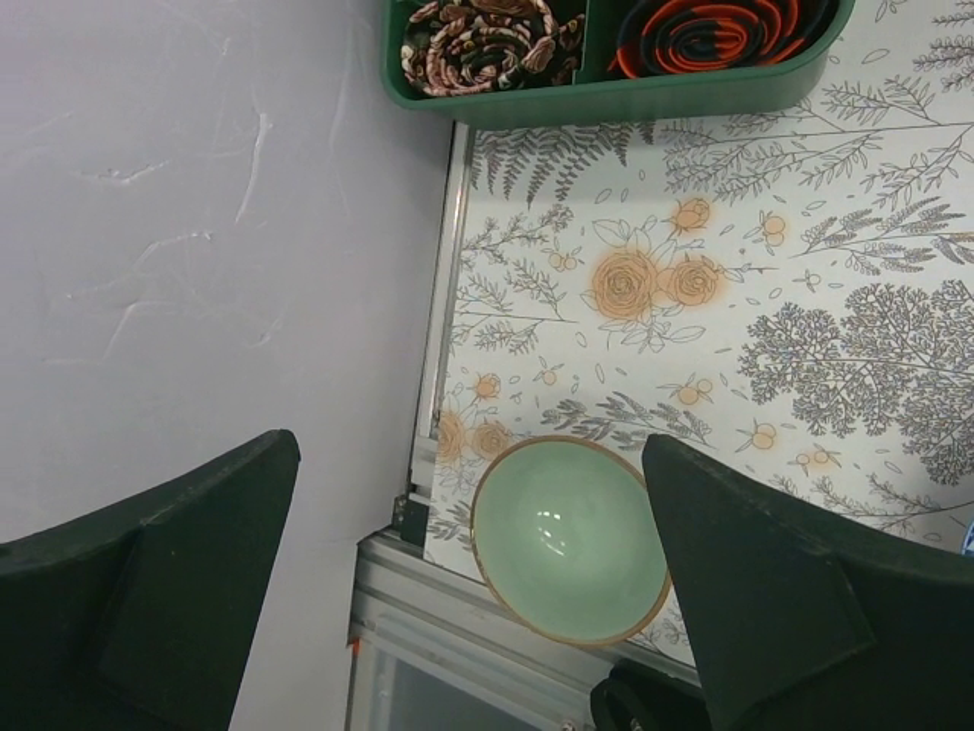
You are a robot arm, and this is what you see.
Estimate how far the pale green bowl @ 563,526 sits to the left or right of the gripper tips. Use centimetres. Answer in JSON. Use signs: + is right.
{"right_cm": 5.6}
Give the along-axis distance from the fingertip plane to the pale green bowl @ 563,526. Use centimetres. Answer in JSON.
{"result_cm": 8.2}
